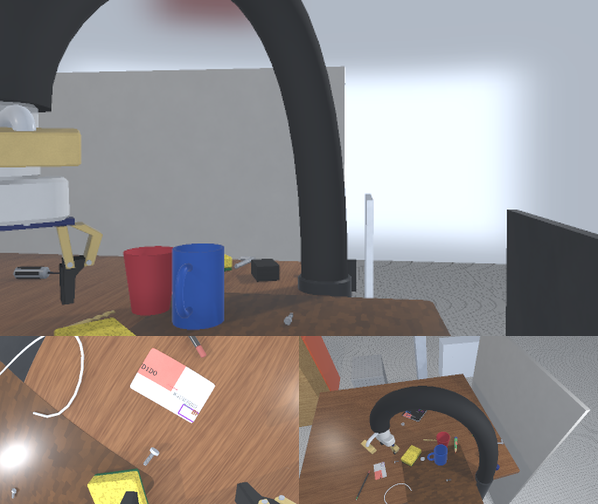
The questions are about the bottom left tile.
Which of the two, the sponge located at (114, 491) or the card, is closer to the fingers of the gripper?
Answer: the sponge
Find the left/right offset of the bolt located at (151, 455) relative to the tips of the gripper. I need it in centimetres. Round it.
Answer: 3 cm left
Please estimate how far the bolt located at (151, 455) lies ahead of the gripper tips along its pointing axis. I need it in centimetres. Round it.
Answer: 8 cm
